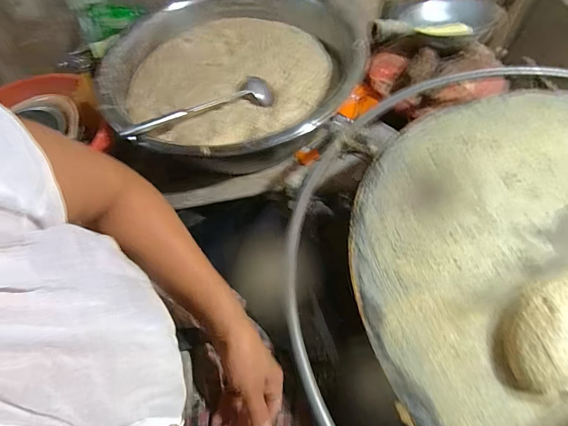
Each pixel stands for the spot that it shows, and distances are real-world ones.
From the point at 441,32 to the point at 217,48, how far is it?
55.1cm

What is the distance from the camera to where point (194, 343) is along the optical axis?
441 millimetres

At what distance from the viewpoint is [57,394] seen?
0.638 feet

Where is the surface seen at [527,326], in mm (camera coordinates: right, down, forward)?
(258, 121, 360)

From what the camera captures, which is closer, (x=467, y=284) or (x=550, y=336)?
(x=550, y=336)

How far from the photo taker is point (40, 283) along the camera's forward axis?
0.676ft

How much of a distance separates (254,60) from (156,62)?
26.0 centimetres

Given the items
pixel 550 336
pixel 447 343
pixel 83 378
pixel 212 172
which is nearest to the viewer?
pixel 83 378

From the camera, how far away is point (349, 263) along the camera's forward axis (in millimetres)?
460

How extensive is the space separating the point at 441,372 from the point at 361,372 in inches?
31.32

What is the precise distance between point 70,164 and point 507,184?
558 mm

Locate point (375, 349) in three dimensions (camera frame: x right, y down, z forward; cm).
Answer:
(10.9, 16.2, 40.2)

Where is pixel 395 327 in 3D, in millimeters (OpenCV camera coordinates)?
(135, 139, 412)

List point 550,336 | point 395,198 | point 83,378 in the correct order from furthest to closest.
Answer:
point 395,198
point 550,336
point 83,378

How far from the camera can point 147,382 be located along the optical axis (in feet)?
0.793

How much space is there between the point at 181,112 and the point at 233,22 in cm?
42.2

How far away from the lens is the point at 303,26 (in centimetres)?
90.3

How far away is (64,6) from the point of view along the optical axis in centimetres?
93.5

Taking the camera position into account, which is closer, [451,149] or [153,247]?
[153,247]

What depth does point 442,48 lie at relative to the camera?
809mm

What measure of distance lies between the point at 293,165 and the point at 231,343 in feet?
1.740

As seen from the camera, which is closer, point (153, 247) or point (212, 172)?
point (153, 247)

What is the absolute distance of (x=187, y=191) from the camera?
799 mm
